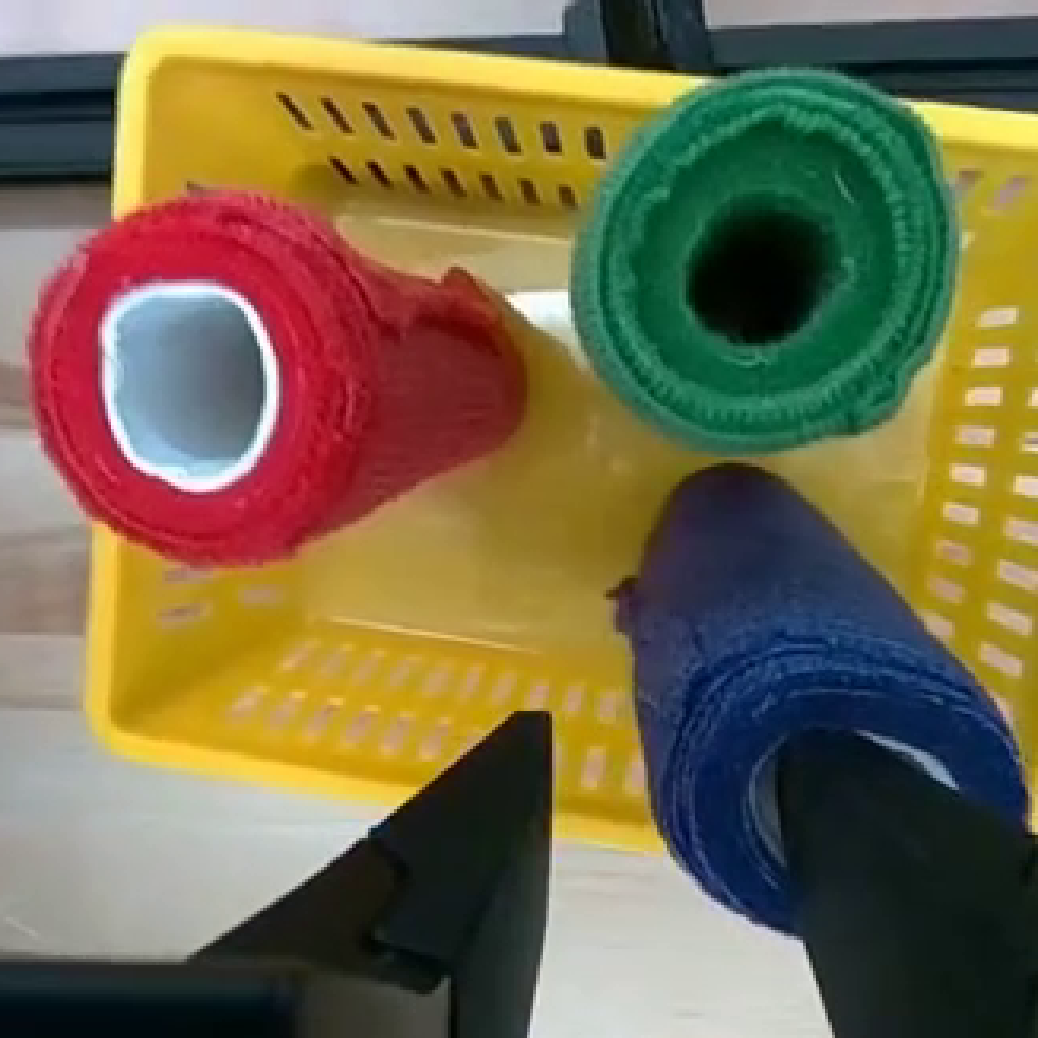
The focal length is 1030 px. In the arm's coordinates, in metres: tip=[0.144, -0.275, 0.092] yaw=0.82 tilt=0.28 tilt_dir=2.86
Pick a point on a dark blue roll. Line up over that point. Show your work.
Dark blue roll: pixel (804, 687)
Going straight down, the gripper lands at: (668, 750)
Offset right in the image ≈ 0.013 m
Offset up in the image ≈ 0.009 m
Image right, in the arm's axes = (cos(yaw), sin(yaw)) = (cos(0.82), sin(0.82)) = (0.682, 0.731)
Image up, in the arm's axes = (-sin(yaw), cos(yaw)) = (-0.731, 0.682)
Move = offset right · image right + offset up · image up = 0.013 · (0.682, 0.731) + 0.009 · (-0.731, 0.682) = (0.002, 0.016) m
Target = tip + move = (0.144, -0.275) + (0.002, 0.016) = (0.146, -0.259) m
Length of the move = √(0.002² + 0.016²) = 0.016 m
Lined up before moving (within 0.02 m)? 0.016 < 0.02, so yes
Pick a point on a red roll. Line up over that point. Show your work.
Red roll: pixel (268, 363)
Going straight down, the gripper lands at: (668, 750)
Offset right in the image ≈ -0.042 m
Offset up in the image ≈ 0.040 m
Image right, in the arm's axes = (cos(yaw), sin(yaw)) = (cos(0.82), sin(0.82)) = (0.682, 0.731)
Image up, in the arm's axes = (-sin(yaw), cos(yaw)) = (-0.731, 0.682)
Move = offset right · image right + offset up · image up = -0.042 · (0.682, 0.731) + 0.040 · (-0.731, 0.682) = (-0.058, -0.003) m
Target = tip + move = (0.144, -0.275) + (-0.058, -0.003) = (0.086, -0.278) m
Length of the move = √((-0.058)² + (-0.003)²) = 0.058 m
Lined up before moving (within 0.02 m)? 0.058 ≥ 0.02, so no
